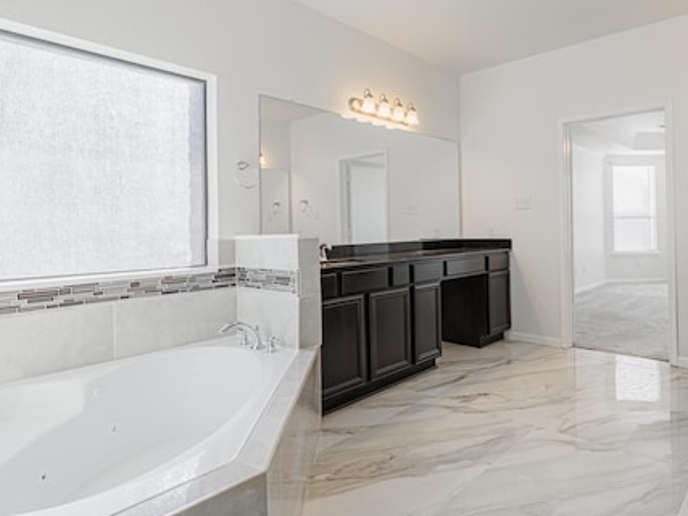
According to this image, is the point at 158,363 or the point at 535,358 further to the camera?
the point at 535,358

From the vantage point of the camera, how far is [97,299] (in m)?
2.35

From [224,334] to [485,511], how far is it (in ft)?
5.27

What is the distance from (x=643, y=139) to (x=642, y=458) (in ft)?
23.0

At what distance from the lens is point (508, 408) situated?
8.96ft

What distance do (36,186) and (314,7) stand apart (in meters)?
1.96

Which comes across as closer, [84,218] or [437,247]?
[84,218]

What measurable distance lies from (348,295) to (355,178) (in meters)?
1.12

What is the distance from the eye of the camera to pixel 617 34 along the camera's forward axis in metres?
3.40

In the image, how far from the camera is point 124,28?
7.85 feet

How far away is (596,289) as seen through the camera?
7.26m

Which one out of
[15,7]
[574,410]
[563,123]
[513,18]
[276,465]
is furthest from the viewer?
[563,123]

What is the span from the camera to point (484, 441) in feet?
7.77

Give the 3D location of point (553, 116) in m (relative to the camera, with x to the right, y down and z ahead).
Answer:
(1.80, -1.21, 3.84)

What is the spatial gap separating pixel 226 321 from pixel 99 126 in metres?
1.18

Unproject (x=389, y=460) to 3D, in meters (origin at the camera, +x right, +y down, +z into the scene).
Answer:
(0.22, 0.92, 2.25)

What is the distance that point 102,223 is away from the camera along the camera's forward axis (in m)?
2.53

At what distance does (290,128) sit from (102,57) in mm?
1076

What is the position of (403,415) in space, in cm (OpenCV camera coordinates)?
(35, 89, 276)

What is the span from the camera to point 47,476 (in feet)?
6.18

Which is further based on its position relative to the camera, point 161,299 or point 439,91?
point 439,91

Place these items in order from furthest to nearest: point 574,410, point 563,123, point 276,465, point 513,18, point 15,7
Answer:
point 563,123, point 513,18, point 574,410, point 15,7, point 276,465

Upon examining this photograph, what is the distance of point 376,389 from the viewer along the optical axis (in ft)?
10.3
